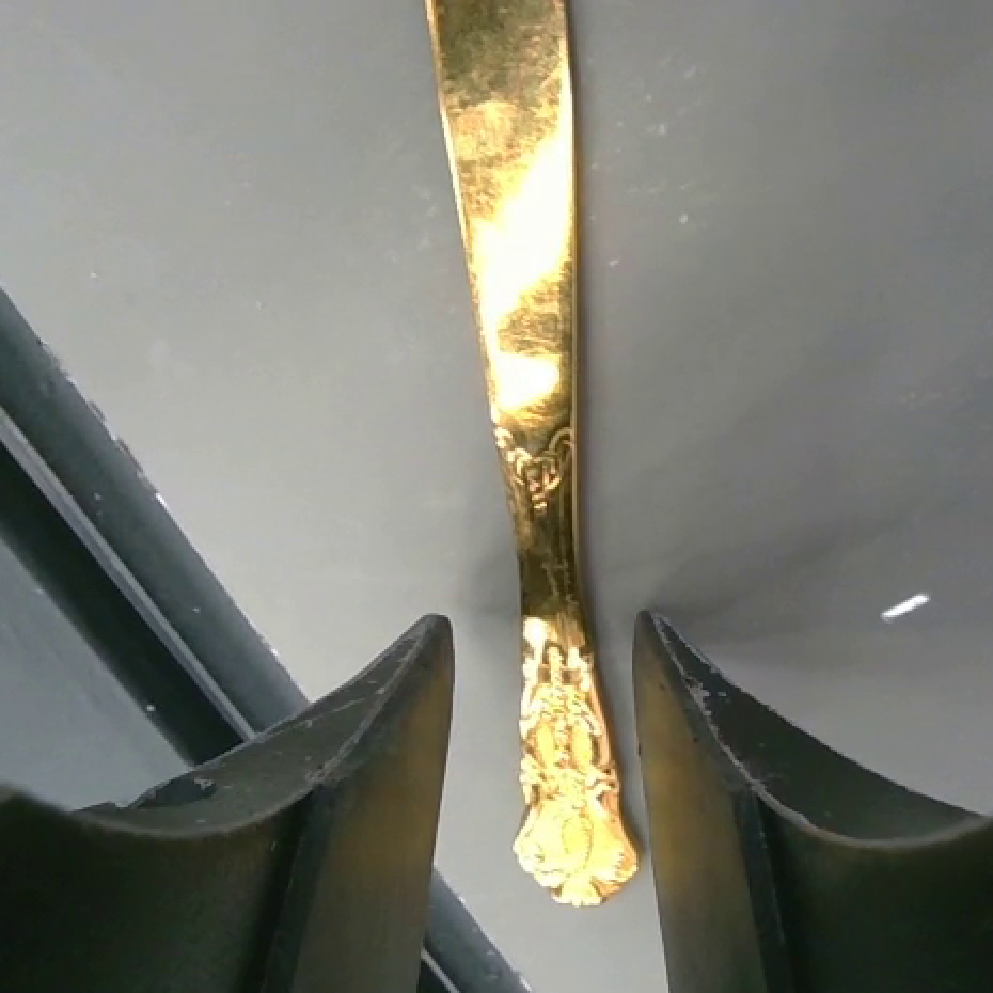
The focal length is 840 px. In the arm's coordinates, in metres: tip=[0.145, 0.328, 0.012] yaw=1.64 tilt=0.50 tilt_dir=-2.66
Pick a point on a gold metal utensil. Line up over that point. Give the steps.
Gold metal utensil: pixel (500, 48)
Going straight down, the gripper lands at: (543, 630)
Error right in the image ≈ -0.006 m
Error up in the image ≈ 0.092 m
Image right, in the arm's axes = (cos(yaw), sin(yaw)) = (cos(1.64), sin(1.64)) = (-0.069, 0.998)
Image up, in the arm's axes = (-sin(yaw), cos(yaw)) = (-0.998, -0.069)
Move = error right × image right + error up × image up = -0.006 × (-0.069, 0.998) + 0.092 × (-0.998, -0.069) = (-0.091, -0.012) m
Target = tip + move = (0.145, 0.328) + (-0.091, -0.012) = (0.054, 0.316) m
Length of the move = √((-0.091)² + (-0.012)²) = 0.092 m
Lined up to begin with (within 0.02 m)? 0.092 ≥ 0.02, so no
